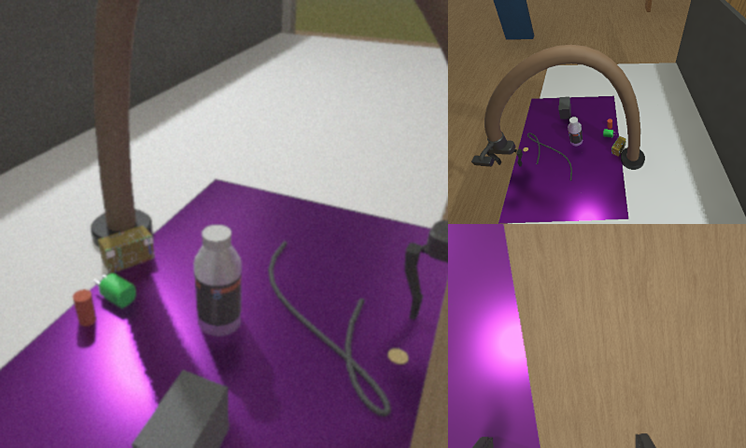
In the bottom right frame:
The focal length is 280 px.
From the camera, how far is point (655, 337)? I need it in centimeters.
81.9 centimeters.
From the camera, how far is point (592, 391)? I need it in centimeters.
83.7 centimeters.
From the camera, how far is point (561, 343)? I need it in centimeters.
80.5 centimeters.
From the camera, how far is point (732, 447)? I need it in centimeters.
89.8 centimeters.
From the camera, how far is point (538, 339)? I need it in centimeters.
79.9 centimeters.
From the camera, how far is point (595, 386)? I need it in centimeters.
83.6 centimeters.
